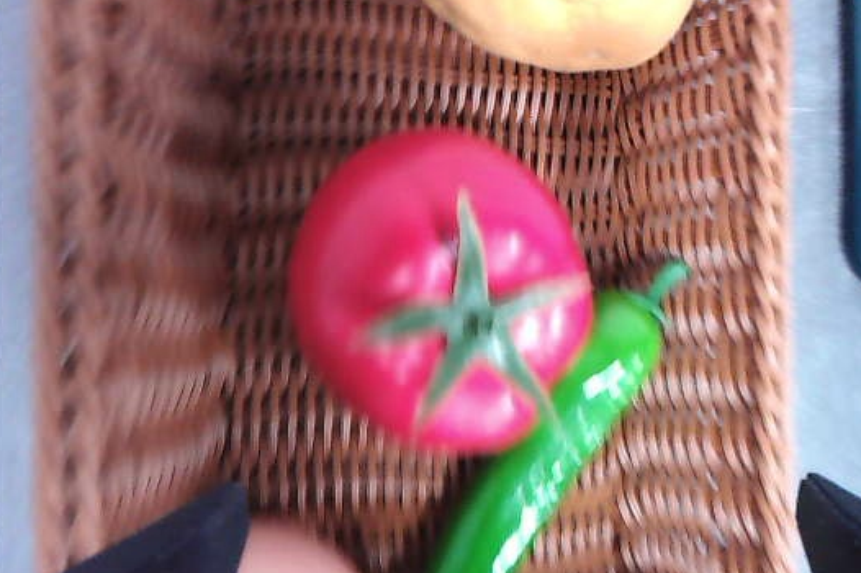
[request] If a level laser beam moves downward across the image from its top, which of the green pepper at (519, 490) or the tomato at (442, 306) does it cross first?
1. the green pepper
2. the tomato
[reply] 2. the tomato
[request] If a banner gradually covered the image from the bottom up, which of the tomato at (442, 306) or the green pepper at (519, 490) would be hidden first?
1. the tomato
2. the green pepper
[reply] 2. the green pepper
